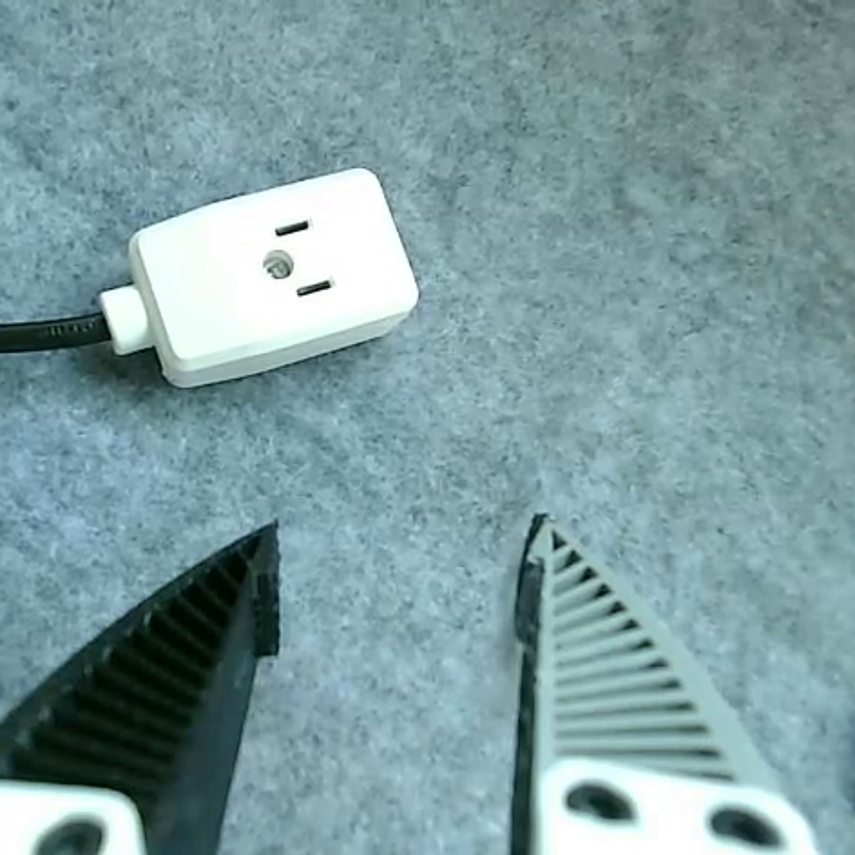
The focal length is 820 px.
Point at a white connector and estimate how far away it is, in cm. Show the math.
Pixel: (259, 281)
Endpoints: (110, 325), (400, 239)
Size in pixels = sqrt((400 - 110)^2 + (325 - 239)^2) = 302 px
Real size: about 5.7 cm
Distance = focal length * real size / size in pixels = 820 * 5.7 / 302 = 15.5 cm
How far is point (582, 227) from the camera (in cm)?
18.9
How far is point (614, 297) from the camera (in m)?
0.187
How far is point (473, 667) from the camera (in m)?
0.163
